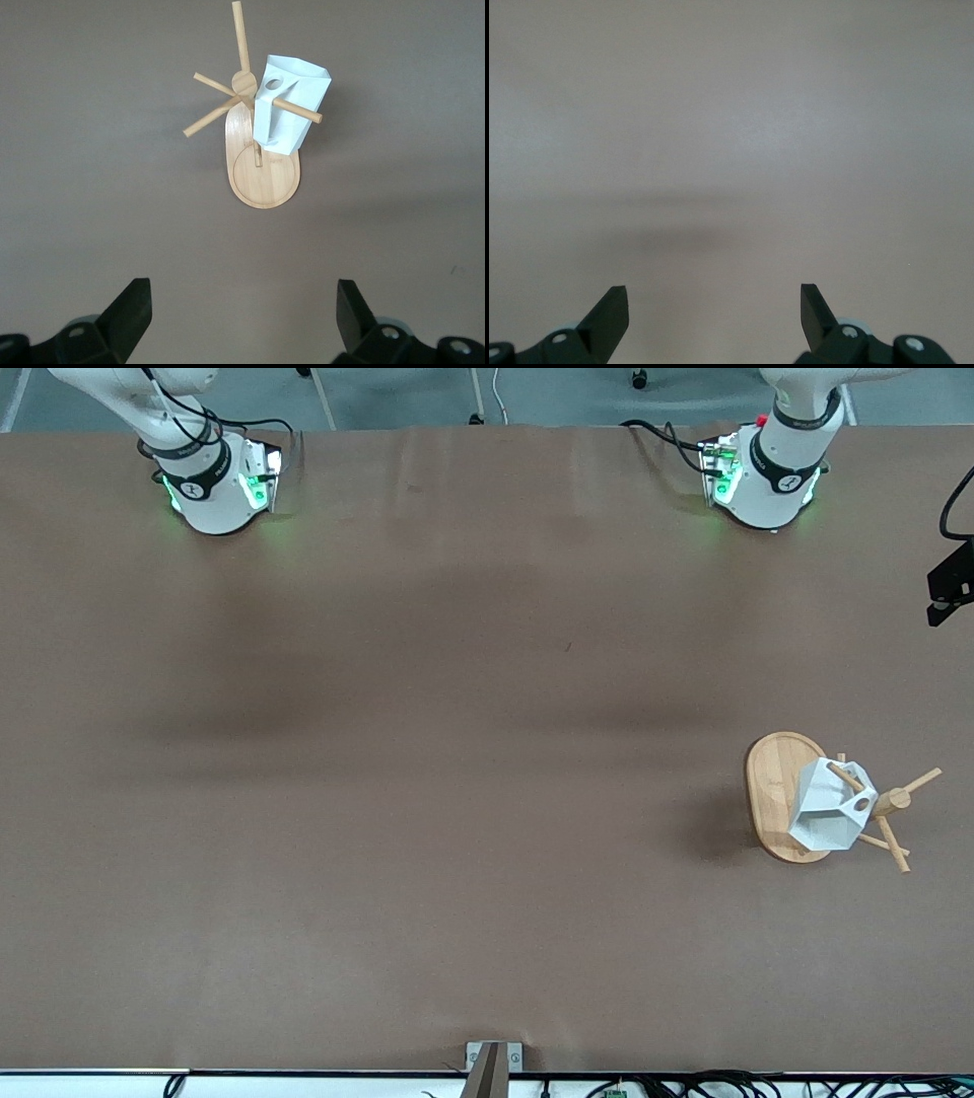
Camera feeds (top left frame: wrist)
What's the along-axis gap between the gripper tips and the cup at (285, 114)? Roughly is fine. About 21 cm.
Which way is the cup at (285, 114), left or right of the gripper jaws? Right.
